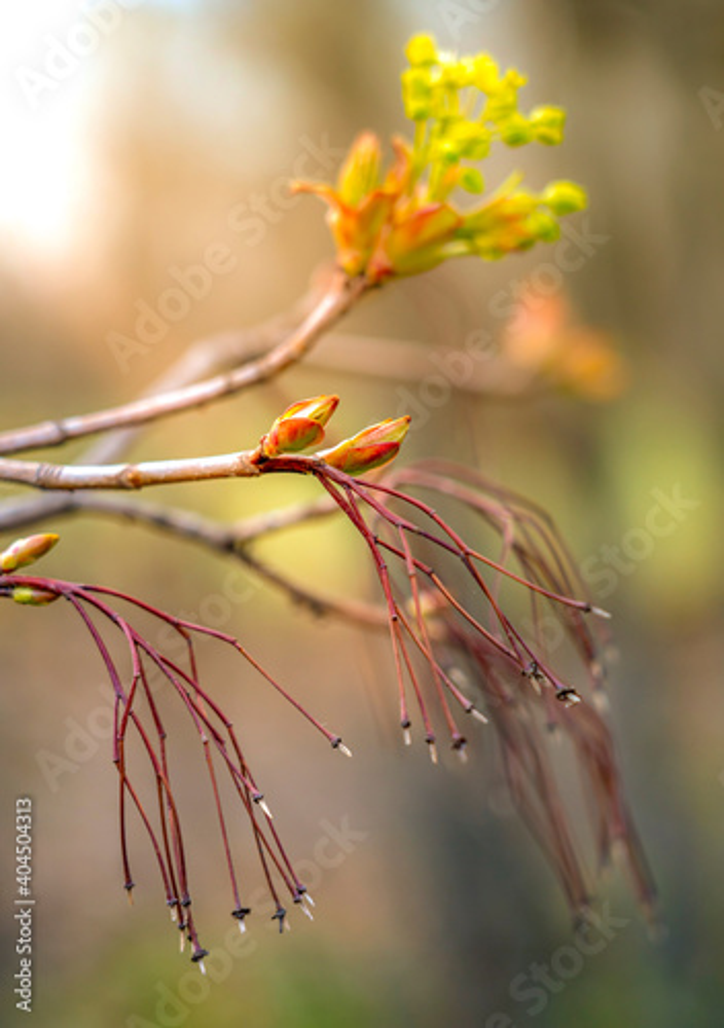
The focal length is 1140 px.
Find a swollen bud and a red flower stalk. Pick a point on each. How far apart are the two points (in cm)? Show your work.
Swollen bud: at (369, 447), depth: about 14.6 cm
Red flower stalk: at (494, 648), depth: about 19.7 cm
Difference across the image: about 3.9 cm
Depth difference = 19.7 - 14.6 = 5.1 cm
Distance = sqrt(difference across the image^2 + depth difference^2) = sqrt(3.9^2 + 5.1^2) = 6.4 cm
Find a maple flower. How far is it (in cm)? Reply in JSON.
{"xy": [441, 167], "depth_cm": 18.2}
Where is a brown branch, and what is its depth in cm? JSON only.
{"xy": [237, 547], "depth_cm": 22.4}
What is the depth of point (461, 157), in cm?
18.1
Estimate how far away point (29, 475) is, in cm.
15.3
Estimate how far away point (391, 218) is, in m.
0.187
